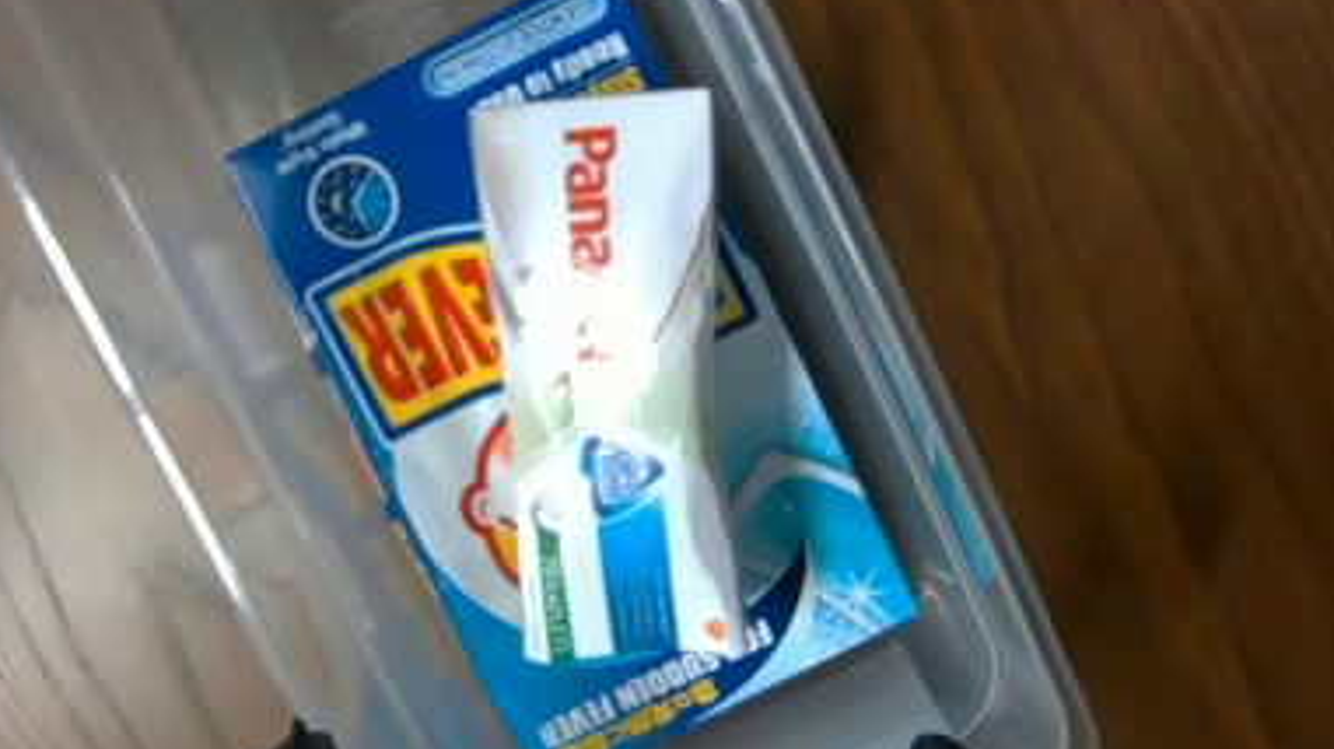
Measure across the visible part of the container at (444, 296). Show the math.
Real span ~ 19.8 cm
Edges: (155, 450), (811, 102)
Apparent span = sqrt((811 - 155)**2 + (450 - 102)**2) = 743 px
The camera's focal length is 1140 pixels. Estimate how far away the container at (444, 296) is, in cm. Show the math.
Distance from the camera = focal length * real span / apparent span = 1140 * 19.8 / 743 = 30.4 cm
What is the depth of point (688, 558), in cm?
24.0
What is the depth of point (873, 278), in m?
0.294
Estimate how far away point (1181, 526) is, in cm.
30.2
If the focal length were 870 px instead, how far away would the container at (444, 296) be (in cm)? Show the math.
Distance from the camera = focal length * real span / apparent span = 870 * 19.8 / 743 = 23.2 cm
